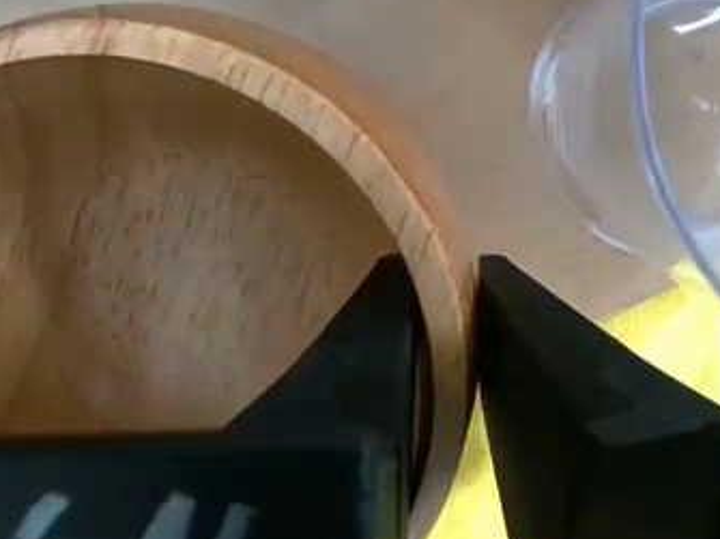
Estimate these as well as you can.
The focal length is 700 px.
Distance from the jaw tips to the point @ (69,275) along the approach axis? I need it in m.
0.018 m.
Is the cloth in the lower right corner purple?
No, the cloth is yellow.
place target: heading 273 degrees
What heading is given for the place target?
The place target's heading is 273 degrees.
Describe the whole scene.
A wooden bowl with visible grain fills the left side of the view, and black gripper fingers straddle its rim. A clear, see-through container is at the upper right, with yellow fabric below it. Everything rests on a plain, brownish-grey surface.
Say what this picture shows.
A black gripper has its two fingers on either side of the rim of a round wooden bowl.
